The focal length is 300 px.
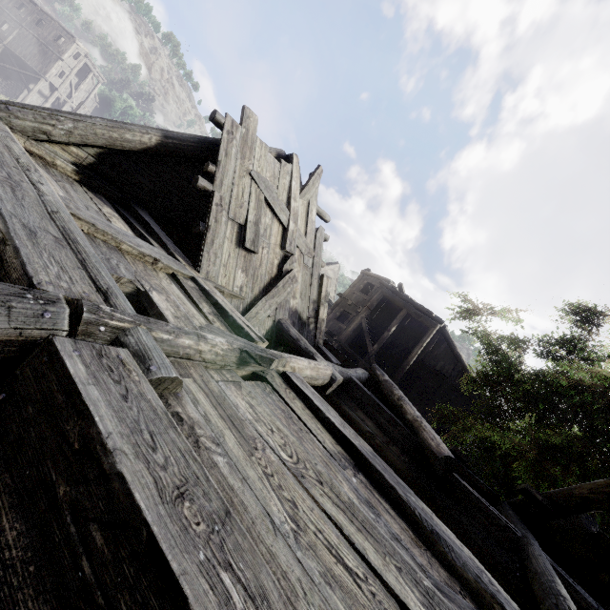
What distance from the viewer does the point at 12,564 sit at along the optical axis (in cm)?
103

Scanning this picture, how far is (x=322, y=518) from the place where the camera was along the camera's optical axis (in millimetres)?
1854

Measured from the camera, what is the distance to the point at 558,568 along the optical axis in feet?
17.3

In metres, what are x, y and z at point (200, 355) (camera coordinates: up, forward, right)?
(-0.40, 2.46, -0.84)

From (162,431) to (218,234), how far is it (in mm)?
4432

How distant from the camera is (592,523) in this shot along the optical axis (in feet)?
17.8

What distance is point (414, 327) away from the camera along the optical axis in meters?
23.2

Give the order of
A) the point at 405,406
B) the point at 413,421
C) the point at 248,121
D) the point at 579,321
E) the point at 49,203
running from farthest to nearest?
the point at 579,321
the point at 405,406
the point at 413,421
the point at 248,121
the point at 49,203

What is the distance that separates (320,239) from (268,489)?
698cm

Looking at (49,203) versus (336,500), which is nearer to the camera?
(336,500)

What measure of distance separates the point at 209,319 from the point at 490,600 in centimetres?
371

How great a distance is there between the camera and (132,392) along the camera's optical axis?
144 cm

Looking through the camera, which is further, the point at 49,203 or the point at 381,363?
the point at 381,363

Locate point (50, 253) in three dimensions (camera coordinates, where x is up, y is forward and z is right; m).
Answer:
(0.33, 1.95, -1.63)

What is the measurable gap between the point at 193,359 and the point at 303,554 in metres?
1.47

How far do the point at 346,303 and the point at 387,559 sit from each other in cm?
2186

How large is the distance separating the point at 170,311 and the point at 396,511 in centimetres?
291

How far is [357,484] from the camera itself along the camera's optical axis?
270cm

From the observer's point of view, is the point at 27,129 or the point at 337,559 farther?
the point at 27,129

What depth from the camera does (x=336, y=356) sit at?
1001cm

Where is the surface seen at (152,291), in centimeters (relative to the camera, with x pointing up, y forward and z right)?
(15, 324, -162)

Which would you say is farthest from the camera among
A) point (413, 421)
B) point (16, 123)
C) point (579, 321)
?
point (579, 321)

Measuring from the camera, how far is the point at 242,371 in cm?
310
